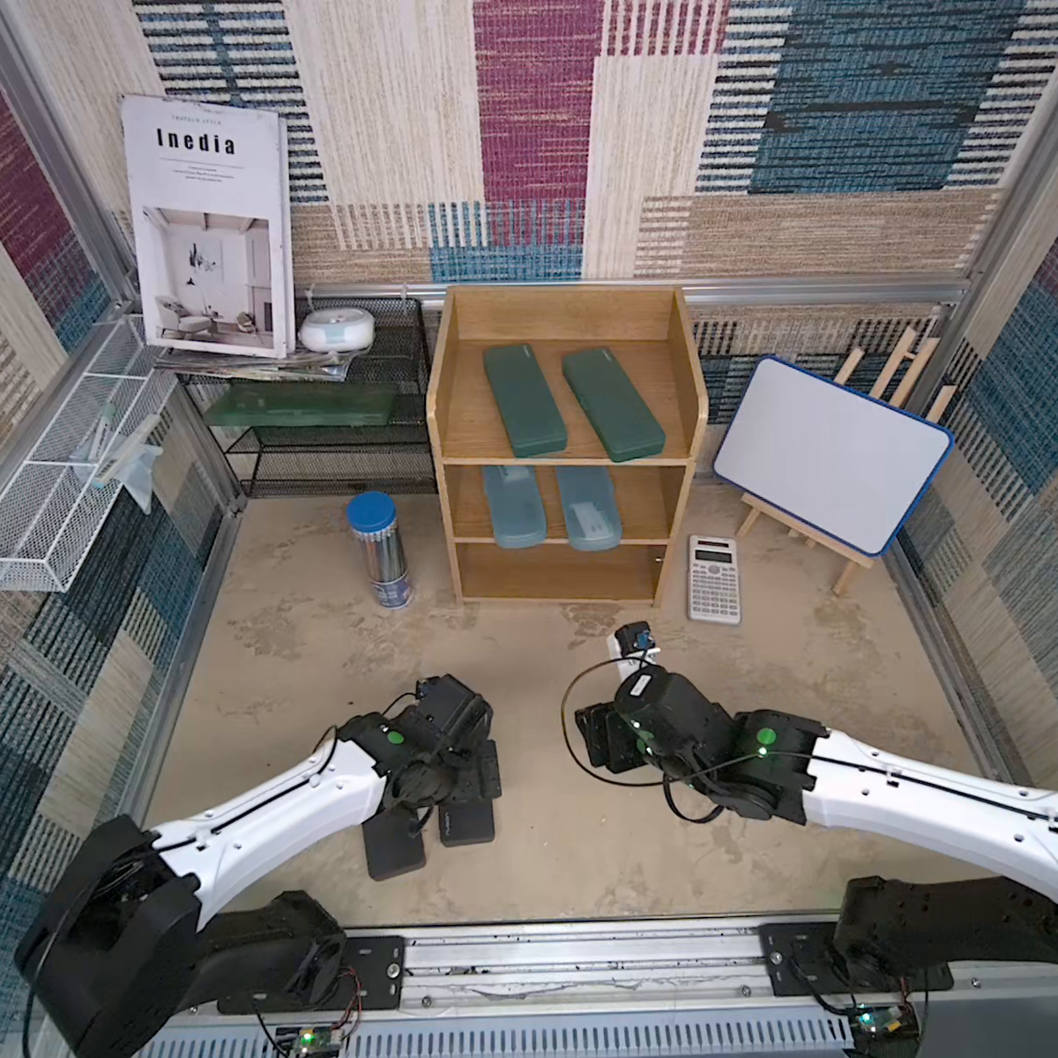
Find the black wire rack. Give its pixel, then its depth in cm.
(263, 459), 118.6 cm
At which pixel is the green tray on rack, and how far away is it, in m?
(242, 401), 1.012 m
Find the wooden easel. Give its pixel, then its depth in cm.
(937, 401), 91.0 cm
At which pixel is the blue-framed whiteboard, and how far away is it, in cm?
(860, 466), 94.4 cm
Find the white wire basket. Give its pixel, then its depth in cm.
(34, 532), 71.8 cm
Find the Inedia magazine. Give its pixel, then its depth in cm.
(214, 185), 77.5 cm
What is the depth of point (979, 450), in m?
0.980
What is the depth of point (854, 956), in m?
0.655
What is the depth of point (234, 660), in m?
1.018
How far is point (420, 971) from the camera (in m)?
0.769
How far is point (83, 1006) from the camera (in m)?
0.409
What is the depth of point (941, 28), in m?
0.738
